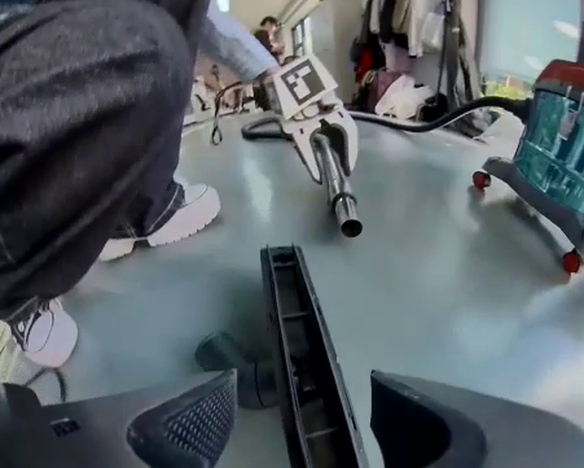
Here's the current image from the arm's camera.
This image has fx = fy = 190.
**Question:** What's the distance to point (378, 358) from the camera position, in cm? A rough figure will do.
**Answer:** Somewhere near 14 cm.

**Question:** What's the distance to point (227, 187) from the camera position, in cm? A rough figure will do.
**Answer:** Somewhere near 47 cm.

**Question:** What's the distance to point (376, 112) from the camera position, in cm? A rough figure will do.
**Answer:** Somewhere near 157 cm.

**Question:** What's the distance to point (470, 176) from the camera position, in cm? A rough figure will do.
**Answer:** Somewhere near 47 cm.

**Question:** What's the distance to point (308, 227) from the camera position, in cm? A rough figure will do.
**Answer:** Somewhere near 30 cm.

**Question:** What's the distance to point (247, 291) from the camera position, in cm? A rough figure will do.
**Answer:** Somewhere near 22 cm.

